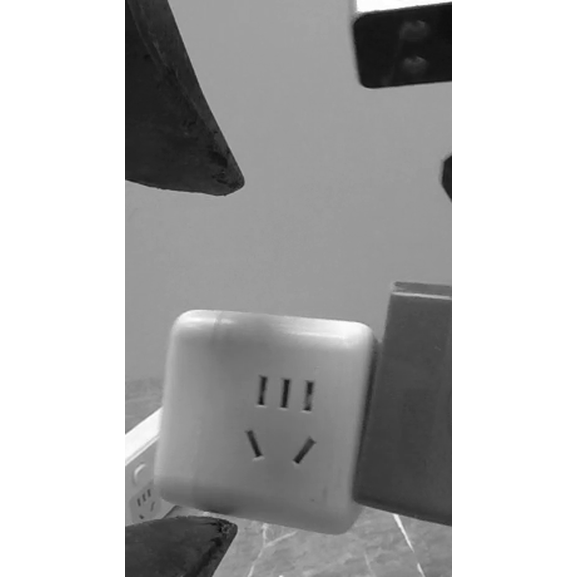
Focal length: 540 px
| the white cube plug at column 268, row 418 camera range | 138 mm |
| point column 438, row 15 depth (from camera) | 185 mm |
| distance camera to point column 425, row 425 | 129 mm |
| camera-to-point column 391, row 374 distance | 133 mm |
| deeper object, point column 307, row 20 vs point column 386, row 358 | point column 307, row 20 |
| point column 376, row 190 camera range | 690 mm |
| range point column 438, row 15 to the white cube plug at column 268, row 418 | 138 mm |
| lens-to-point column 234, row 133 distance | 659 mm |
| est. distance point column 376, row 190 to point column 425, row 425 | 586 mm |
